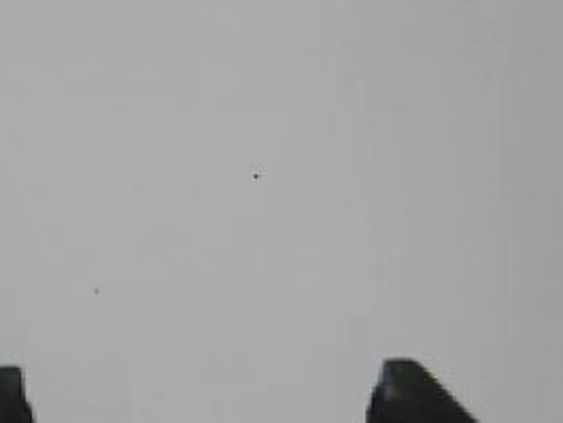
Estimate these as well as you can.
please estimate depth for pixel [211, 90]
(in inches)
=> 17 inches.
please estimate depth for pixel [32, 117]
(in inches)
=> 17 inches.
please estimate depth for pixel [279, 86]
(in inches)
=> 18 inches.
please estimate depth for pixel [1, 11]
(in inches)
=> 18 inches.
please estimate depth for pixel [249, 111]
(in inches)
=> 17 inches.
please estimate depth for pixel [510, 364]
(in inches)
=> 15 inches.
